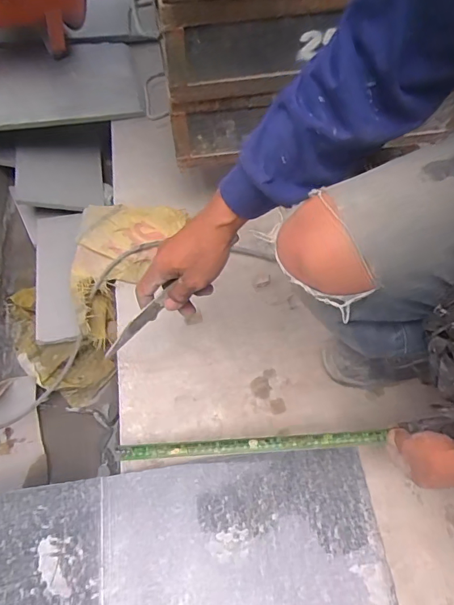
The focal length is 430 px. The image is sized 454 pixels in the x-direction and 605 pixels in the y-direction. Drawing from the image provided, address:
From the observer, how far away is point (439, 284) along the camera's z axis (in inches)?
14.93

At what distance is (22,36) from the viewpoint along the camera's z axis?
100.5cm

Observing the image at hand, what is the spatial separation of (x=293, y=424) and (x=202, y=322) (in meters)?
0.237

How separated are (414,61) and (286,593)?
2.059 feet

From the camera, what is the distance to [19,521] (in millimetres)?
603

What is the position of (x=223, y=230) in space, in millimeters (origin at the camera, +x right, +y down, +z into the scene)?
(-3, -77, 459)

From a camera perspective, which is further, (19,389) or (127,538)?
(19,389)

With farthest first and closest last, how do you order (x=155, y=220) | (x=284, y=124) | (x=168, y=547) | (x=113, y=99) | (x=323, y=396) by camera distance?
(x=113, y=99) → (x=155, y=220) → (x=323, y=396) → (x=168, y=547) → (x=284, y=124)

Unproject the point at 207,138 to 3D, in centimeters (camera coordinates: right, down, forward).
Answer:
(-3.1, -27.1, 70.7)

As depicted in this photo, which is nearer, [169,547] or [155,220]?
[169,547]

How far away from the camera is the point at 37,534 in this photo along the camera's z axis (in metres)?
0.596

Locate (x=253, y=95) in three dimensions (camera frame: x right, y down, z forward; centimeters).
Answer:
(3.9, -30.8, 63.7)

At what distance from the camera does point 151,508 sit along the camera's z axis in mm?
615

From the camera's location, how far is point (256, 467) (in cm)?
64.0

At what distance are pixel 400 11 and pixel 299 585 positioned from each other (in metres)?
0.647

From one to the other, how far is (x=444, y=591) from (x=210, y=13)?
2.695 feet

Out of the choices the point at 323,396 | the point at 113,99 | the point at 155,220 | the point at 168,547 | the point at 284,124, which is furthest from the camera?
the point at 113,99

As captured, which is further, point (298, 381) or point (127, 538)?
point (298, 381)

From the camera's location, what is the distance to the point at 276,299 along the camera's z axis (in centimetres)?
81.0

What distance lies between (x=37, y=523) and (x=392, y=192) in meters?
0.623

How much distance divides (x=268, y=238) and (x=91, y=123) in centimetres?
76.2

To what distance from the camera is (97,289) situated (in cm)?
81.4

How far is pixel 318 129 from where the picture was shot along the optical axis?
15.12 inches
